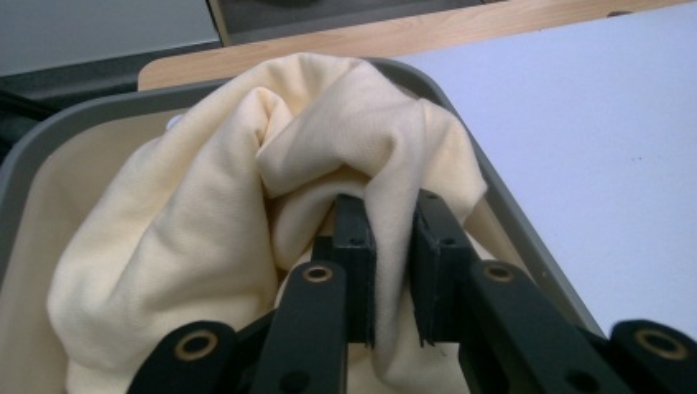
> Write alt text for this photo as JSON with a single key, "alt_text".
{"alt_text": "A black robotic gripper pinching a fold of soft cream fabric in a grey-rimmed tray"}
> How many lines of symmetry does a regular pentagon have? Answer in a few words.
Five lines of symmetry
> Taking depth into account, what's the distance between the spot at column 326, row 25 and the grey rounded-corner plastic tray at column 74, row 123? Tell me briefly.
Estimated: 147.4cm.
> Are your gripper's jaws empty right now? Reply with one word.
No
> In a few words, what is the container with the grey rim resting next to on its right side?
A plain white surface
> Guess how far the grey rounded-corner plastic tray at column 74, row 123 is from the lens. Tell me briefly.
Roughly 16.3cm.
